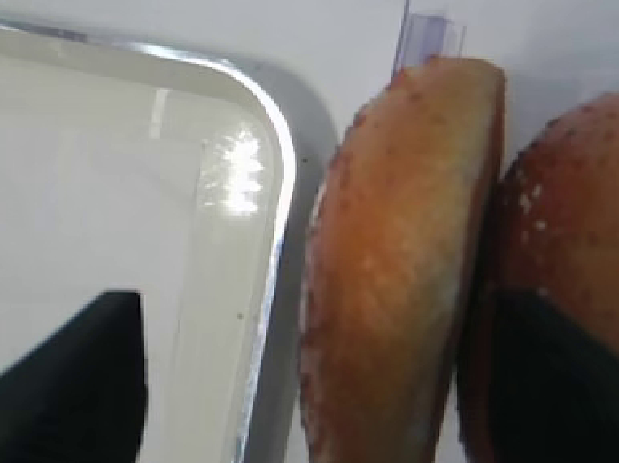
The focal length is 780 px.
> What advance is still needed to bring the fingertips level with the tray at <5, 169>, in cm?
11.6
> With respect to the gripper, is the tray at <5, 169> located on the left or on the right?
left
